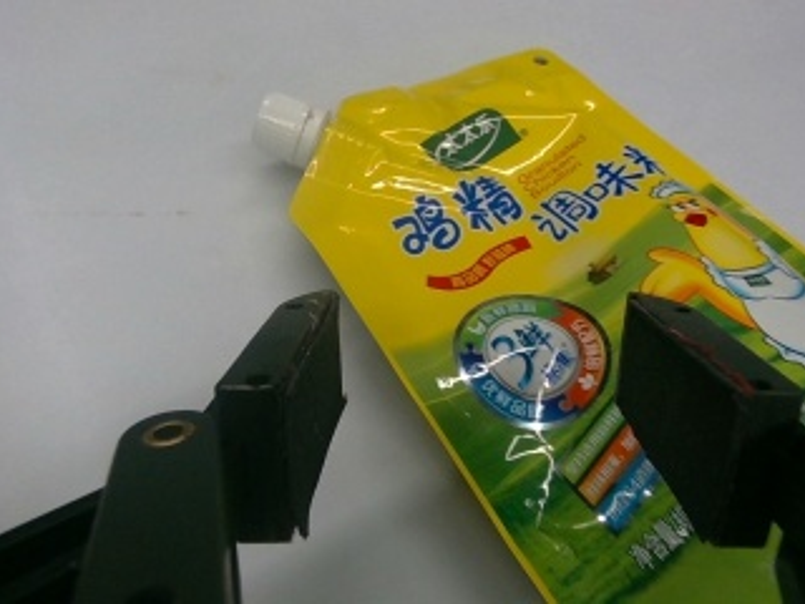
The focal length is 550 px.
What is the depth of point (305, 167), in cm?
18.2
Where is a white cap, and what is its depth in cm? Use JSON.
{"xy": [288, 129], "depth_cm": 17.8}
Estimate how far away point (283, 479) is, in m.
0.072
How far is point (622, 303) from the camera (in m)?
0.151
